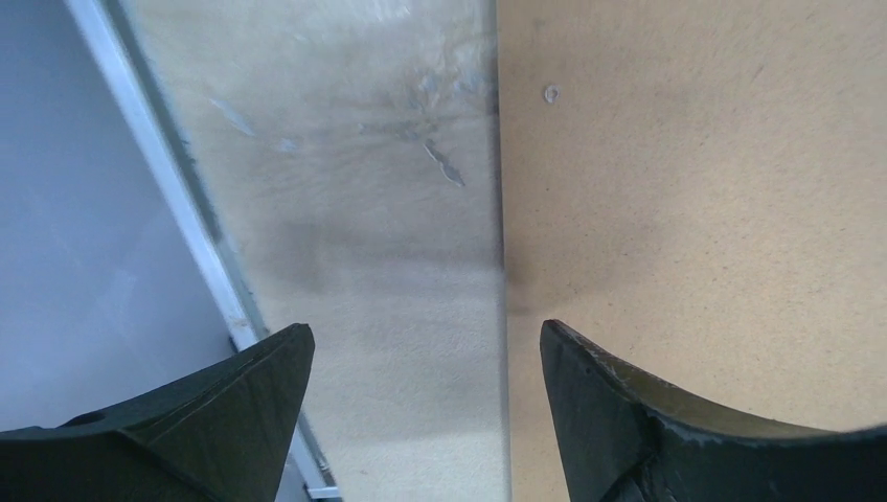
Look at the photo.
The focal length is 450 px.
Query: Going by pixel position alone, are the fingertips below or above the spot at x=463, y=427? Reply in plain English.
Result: The fingertips appear above the spot at x=463, y=427 in the shot.
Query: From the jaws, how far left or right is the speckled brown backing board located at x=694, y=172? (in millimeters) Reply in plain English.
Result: The horizontal offset in the image from the tool tip to the speckled brown backing board located at x=694, y=172 is 83 millimeters right.
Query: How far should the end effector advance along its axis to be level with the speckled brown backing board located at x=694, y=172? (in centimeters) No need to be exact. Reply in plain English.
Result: The fingertips would draw level with the speckled brown backing board located at x=694, y=172 after a forward move of 3 centimeters.
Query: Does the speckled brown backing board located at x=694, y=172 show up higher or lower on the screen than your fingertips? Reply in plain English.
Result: The speckled brown backing board located at x=694, y=172 is higher in the image.
